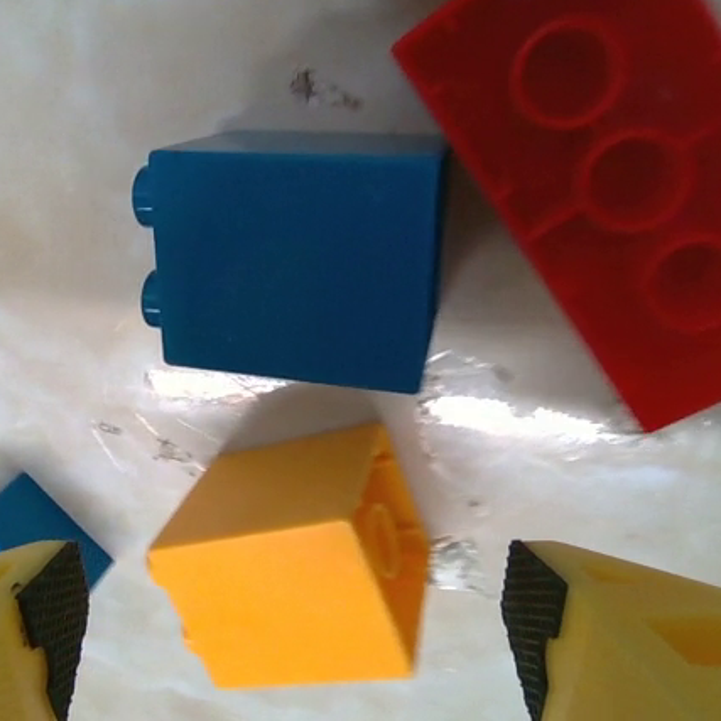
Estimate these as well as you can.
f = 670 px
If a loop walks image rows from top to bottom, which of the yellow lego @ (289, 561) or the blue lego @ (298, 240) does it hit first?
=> The blue lego
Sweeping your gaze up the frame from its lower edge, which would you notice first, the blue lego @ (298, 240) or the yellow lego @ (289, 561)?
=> The yellow lego
